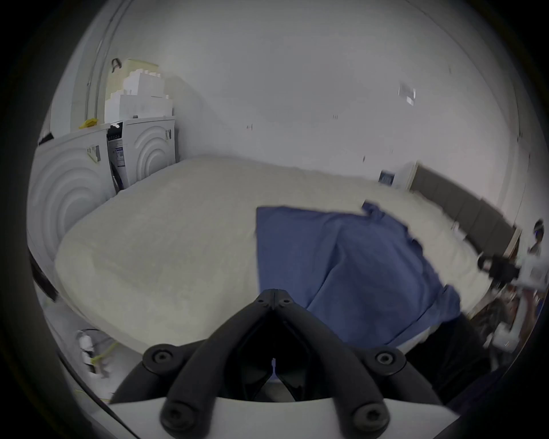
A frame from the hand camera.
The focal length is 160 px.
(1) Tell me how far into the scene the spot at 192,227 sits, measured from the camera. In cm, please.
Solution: 40.2cm
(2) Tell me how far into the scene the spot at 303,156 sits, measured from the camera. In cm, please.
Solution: 123.5cm
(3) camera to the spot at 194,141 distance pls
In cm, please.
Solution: 116.4cm
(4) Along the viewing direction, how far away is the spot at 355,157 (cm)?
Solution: 121.7cm
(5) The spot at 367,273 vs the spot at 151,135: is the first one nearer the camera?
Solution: yes
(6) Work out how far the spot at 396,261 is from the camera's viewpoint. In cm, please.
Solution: 38.5cm
